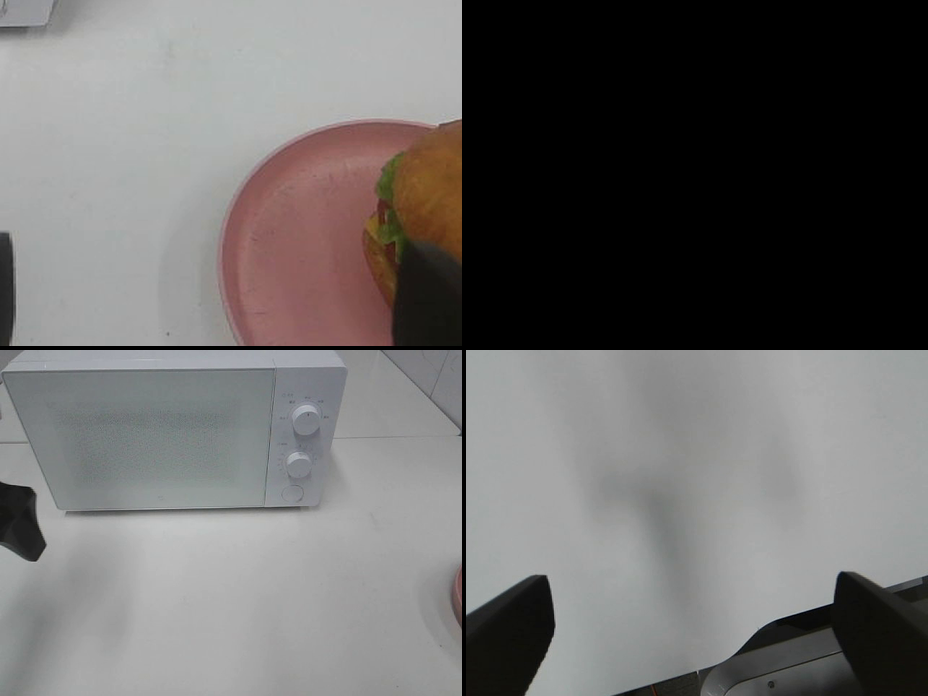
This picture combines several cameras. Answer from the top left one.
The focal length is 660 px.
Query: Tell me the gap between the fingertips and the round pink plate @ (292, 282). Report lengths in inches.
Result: 10.6
